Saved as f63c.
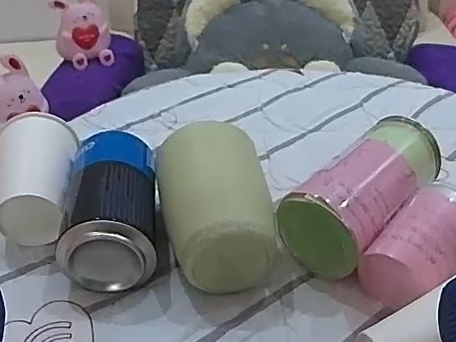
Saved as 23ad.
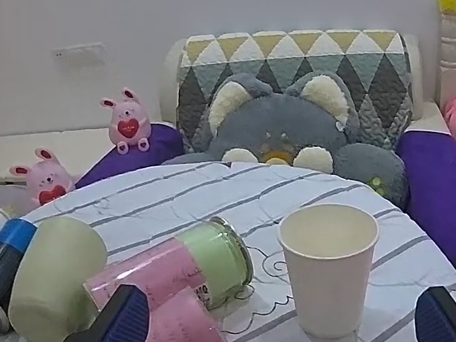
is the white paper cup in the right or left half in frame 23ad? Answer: Right.
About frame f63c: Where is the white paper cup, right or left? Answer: Left.
